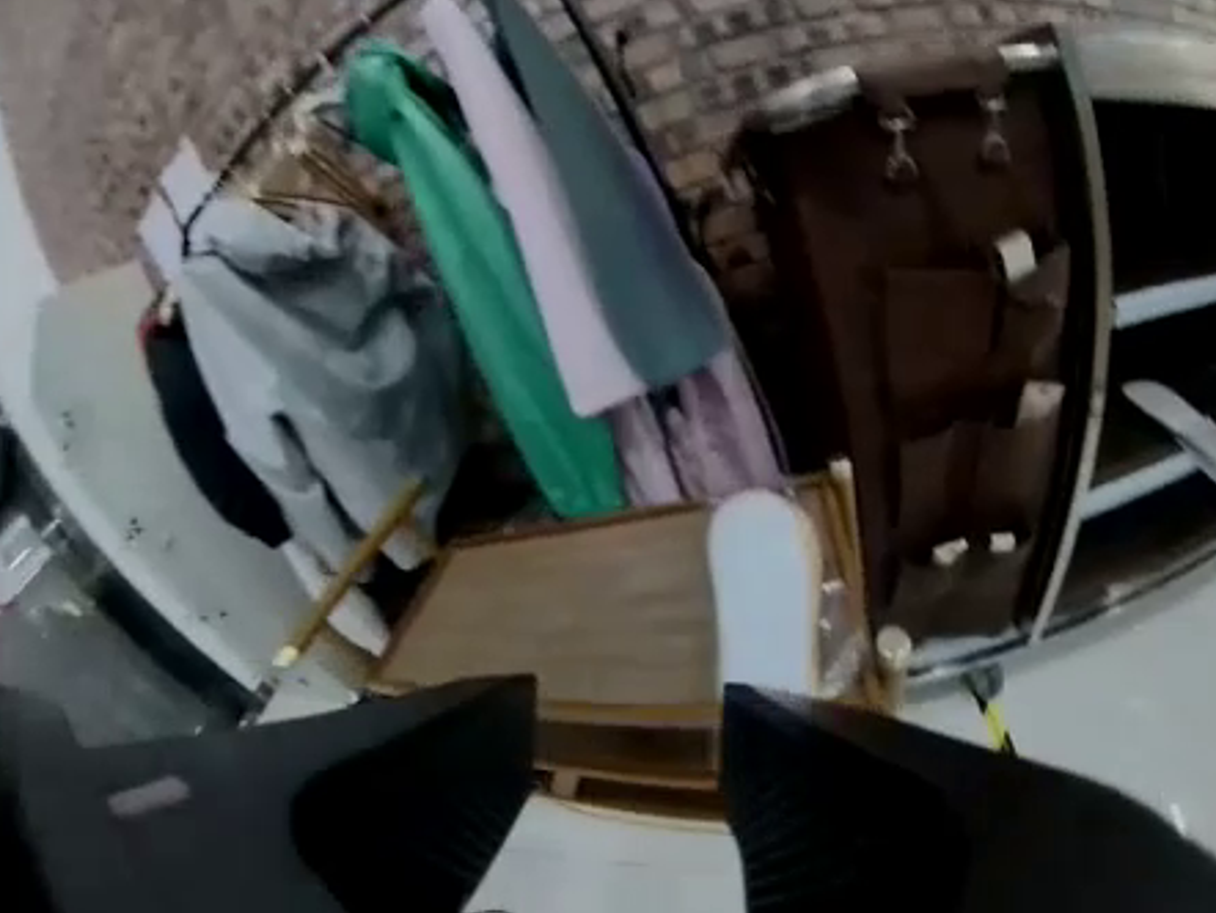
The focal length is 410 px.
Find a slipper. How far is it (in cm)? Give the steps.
Position in the image: (760, 595)
Opposite edges: (713, 592), (821, 592)
Size in the image = 821 - 713 = 108 px
Physical size ~ 10.2 cm
Depth = focal length * physical size / size in the image = 410 * 10.2 / 108 = 38.7 cm
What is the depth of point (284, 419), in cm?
53.9
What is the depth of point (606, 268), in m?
0.40
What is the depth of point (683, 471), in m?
0.67
